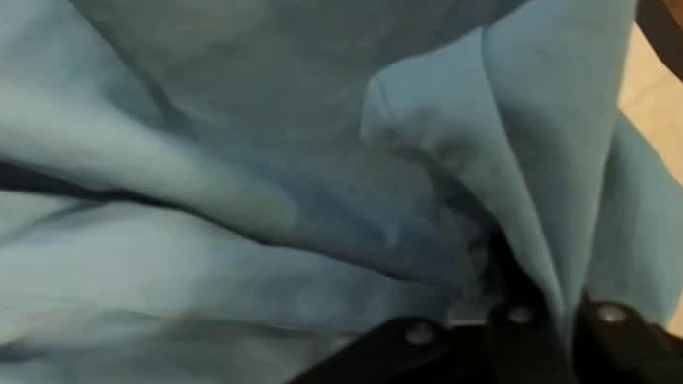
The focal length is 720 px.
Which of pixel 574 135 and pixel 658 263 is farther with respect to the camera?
pixel 658 263

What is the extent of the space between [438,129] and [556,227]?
30mm

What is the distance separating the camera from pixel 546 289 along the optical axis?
0.136 m

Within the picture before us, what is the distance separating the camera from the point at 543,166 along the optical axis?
14.0cm

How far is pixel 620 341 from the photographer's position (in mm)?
116

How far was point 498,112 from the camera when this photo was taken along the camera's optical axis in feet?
0.454

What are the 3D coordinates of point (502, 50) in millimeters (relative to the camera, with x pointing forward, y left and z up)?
(139, -32, 28)

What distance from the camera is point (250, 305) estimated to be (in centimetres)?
16.9

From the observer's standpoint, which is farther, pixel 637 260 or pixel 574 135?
pixel 637 260

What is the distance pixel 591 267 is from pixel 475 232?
0.113ft

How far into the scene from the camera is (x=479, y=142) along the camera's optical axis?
13.5 centimetres

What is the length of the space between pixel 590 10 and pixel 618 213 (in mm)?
52

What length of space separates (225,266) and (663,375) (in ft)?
0.336

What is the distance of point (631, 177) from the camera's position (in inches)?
6.59

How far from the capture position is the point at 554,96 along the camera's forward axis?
5.49 inches

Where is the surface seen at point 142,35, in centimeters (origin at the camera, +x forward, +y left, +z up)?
(19.8, 5.3, 4.2)

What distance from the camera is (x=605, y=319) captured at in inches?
4.84

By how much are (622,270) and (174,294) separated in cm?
10.5

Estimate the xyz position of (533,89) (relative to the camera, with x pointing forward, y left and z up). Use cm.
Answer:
(13.9, -3.8, 2.0)

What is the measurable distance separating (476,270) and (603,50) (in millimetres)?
53

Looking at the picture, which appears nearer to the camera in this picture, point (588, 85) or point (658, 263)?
point (588, 85)
